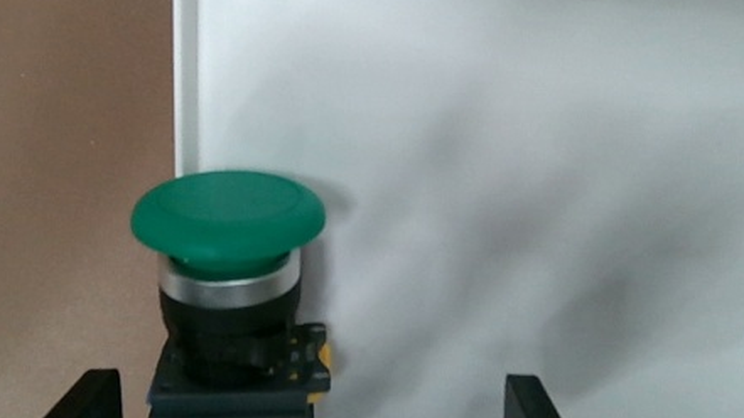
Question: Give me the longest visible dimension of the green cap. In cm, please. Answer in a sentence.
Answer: Physically, the green cap is about 3.8 cm in length.

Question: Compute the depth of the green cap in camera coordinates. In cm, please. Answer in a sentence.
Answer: Looking through the camera, the green cap is about 12.9 cm away.

